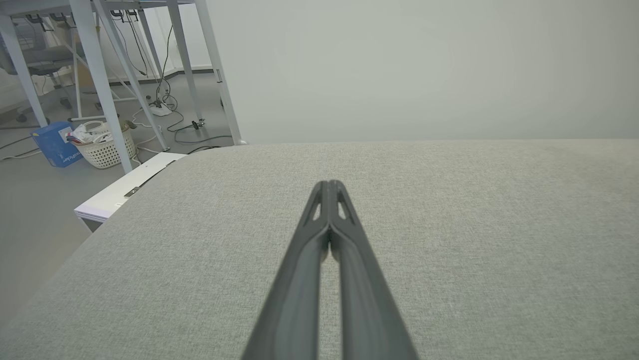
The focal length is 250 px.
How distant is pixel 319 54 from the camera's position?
595 mm

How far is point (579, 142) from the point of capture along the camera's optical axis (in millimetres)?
433

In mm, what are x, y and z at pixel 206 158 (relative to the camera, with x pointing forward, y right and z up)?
(461, -215, 23)

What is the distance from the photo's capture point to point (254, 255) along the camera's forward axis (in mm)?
257

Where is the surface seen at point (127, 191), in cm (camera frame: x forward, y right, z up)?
(71.7, -58.1, -6.3)

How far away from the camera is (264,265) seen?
246 mm

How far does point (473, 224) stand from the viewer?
266 millimetres

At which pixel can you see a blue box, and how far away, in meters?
[53, 145], 1.216 meters

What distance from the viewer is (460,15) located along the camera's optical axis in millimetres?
510

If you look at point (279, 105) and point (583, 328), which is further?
point (279, 105)

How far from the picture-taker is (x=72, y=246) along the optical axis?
0.82 meters

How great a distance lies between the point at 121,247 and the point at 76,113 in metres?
2.62

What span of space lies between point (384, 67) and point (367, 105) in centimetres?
10.2

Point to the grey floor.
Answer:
(29, 224)

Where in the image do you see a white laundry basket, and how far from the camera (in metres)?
(108,147), 1.172 metres

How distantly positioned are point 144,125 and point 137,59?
1.10m

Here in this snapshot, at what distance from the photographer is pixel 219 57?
25.05 inches

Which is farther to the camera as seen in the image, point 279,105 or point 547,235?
point 279,105

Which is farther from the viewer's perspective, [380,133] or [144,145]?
[144,145]

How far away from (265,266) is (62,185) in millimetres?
1540
